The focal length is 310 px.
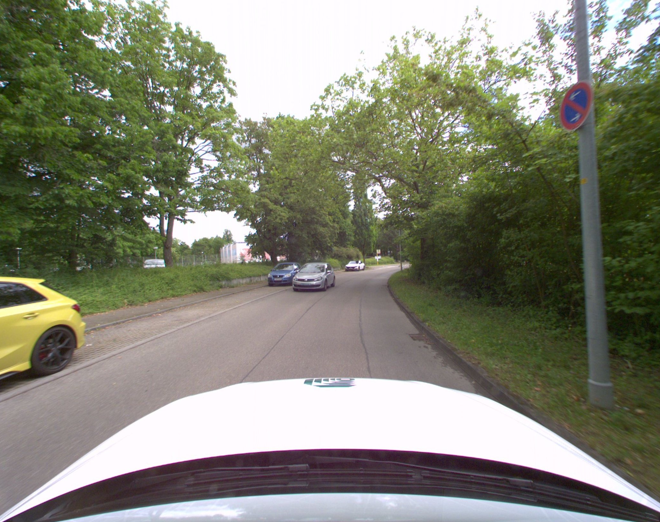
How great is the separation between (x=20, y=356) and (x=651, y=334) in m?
8.79

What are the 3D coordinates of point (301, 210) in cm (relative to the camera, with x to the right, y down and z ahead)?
(-274, -459, 2884)

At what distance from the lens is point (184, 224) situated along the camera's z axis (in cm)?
1496

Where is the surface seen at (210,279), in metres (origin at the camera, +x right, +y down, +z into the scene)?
(-6.77, 1.05, 17.45)

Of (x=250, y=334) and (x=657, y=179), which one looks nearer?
(x=657, y=179)

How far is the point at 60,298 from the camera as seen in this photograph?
4.61 m

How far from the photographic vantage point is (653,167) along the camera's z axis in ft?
14.2

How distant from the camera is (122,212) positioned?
13.4 meters

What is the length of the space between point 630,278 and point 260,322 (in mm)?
7194

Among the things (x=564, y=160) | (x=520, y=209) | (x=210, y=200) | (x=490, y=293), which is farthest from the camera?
(x=210, y=200)

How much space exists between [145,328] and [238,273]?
12.5 m

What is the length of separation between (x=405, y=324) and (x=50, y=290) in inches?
268

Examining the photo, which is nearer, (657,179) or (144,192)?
(657,179)

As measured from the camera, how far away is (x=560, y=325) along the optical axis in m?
6.02

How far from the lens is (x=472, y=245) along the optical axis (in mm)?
9546

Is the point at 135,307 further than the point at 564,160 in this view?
Yes

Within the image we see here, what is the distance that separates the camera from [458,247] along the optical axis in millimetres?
9503

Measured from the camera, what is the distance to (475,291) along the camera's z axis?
9.98 meters

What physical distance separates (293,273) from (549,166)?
1572 cm

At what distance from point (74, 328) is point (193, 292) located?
10837 millimetres

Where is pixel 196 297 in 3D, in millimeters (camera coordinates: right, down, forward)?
(-5865, 1577, 13533)

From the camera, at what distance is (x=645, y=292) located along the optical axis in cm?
453

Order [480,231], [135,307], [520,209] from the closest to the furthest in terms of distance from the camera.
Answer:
[520,209] → [480,231] → [135,307]
